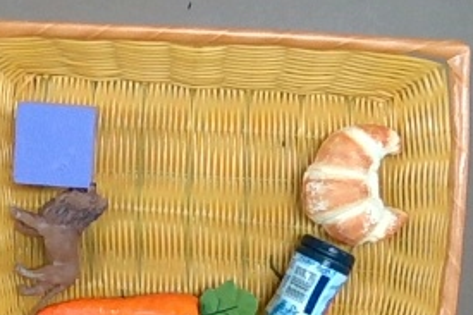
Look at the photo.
Query: What width must the gripper clear to close on the purple cube near (57, 135)?
Result: 6.1 centimeters
Query: If you stretched a string from the golden croissant near (343, 202) straight to the yellow basket near (217, 117), how long would it be?
Result: 12.6 centimeters
Query: Please tell me the depth of the purple cube near (57, 135) as seen from the camera.
Result: 50.4 centimeters
